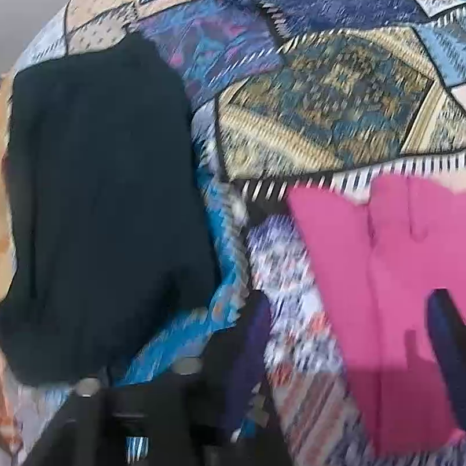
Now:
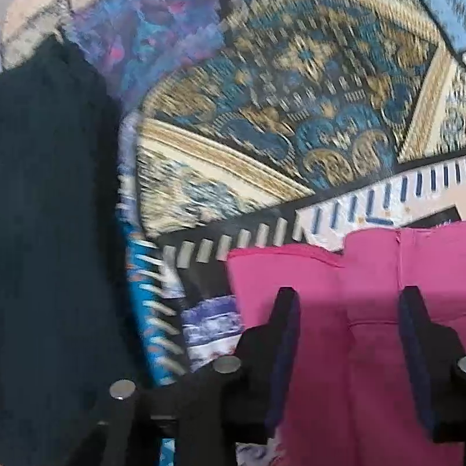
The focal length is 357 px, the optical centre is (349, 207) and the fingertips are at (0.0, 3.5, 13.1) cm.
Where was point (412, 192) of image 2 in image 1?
[408, 173]
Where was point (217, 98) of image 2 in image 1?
[278, 98]
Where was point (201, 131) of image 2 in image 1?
[267, 118]
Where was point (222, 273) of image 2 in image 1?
[280, 207]
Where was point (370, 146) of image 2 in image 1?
[382, 141]
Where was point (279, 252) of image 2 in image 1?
[325, 194]
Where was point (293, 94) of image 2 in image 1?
[332, 102]
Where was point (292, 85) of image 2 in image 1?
[331, 96]
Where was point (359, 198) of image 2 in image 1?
[373, 172]
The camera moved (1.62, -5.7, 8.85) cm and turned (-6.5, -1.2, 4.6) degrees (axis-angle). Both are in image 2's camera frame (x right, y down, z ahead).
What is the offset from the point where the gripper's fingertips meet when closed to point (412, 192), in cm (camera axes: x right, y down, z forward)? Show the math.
In image 1: (408, 173)
Lens distortion: small
With the camera's turn undone = (408, 173) rotated by (6.5, 1.2, -4.6) degrees = (412, 126)
Disparity in y = 126 - 192 = -66 px
Pixels from centre = 126 - 207 = -81 px
Depth = (focal length · move down - pixels from centre · move ahead) / disparity = (357 · (-5.7) - (-81) · 8.85) / (-66) = (-2034.9 - (-716.85)) / (-66) = -1318.05 / (-66) = 20.0 cm
Right of the camera = (x - centre x) · depth / focal length = (412 - 349) · 20.0 / 357 = 3.5 cm
Down from the camera = (y - centre y) · depth / focal length = (192 - 207) · 20.0 / 357 = -0.8 cm
Offset = (right, down, depth) - fingertips = (3.5, -0.8, 20.0) - (0.0, 3.5, 13.1) = (3.5, -4.3, 6.9) cm
Between the fingers? no
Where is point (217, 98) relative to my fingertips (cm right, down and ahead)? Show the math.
In image 1: (278, 98)
Lens distortion: too large to triangulate
Depth ≈ 19.9 cm
Right of the camera ≈ -8.0 cm
Down from the camera ≈ -6.7 cm
Offset = (right, down, depth) - fingertips = (-8.0, -6.7, 19.9) - (0.0, 3.5, 13.1) = (-8.0, -10.2, 6.8) cm
Between the fingers? no
